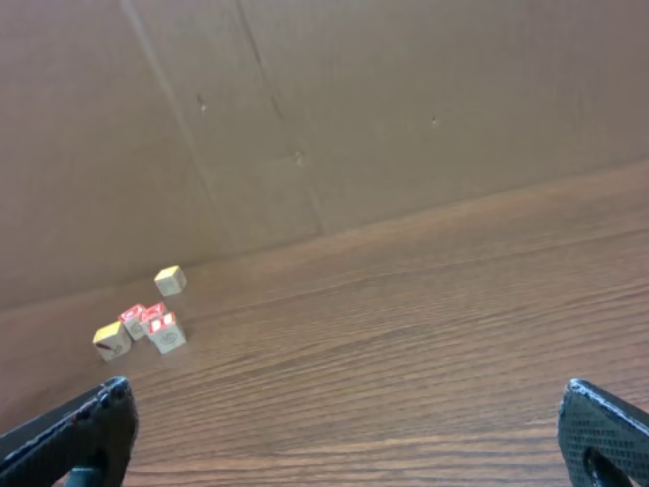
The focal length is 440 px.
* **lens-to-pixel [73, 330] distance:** 65.5 cm
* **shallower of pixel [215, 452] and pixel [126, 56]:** pixel [215, 452]
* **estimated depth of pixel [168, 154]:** 64.7 cm
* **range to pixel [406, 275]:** 48.4 cm
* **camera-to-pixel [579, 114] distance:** 52.3 cm
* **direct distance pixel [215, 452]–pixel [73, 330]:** 41.7 cm
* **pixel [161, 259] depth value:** 74.4 cm
